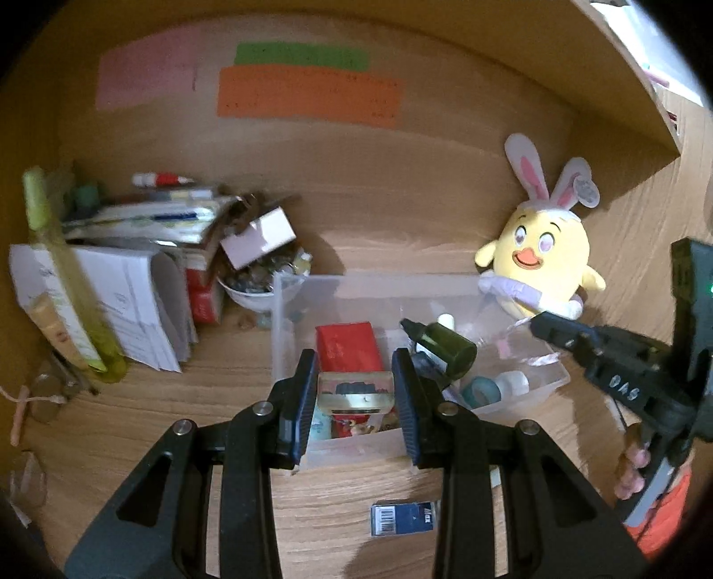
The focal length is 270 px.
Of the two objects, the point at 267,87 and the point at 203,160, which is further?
the point at 203,160

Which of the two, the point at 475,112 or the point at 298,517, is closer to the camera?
the point at 298,517

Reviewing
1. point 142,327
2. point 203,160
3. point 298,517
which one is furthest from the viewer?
point 203,160

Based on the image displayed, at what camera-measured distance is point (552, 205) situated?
30.7cm

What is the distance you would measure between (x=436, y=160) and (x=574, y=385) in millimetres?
364

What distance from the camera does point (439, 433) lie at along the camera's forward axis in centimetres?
7.1

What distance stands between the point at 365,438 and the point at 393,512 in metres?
0.09

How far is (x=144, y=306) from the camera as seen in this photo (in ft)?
0.56

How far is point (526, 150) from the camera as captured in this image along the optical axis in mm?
300

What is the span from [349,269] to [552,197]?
33.2cm

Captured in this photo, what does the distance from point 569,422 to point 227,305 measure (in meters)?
0.45

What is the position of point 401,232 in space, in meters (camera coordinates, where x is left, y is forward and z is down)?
(-0.063, 0.378, -0.079)

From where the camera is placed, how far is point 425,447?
66 mm

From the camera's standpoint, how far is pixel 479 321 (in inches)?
13.15

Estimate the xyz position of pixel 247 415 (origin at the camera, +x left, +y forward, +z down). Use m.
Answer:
(0.033, 0.073, 0.039)

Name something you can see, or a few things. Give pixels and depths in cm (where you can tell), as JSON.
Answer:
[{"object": "clear bin", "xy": [290, 321]}, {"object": "blue box", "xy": [403, 519], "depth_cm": 14.8}, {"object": "small box", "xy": [355, 397], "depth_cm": 11.4}]

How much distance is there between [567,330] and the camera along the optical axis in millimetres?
142

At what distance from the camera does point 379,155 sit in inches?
12.00
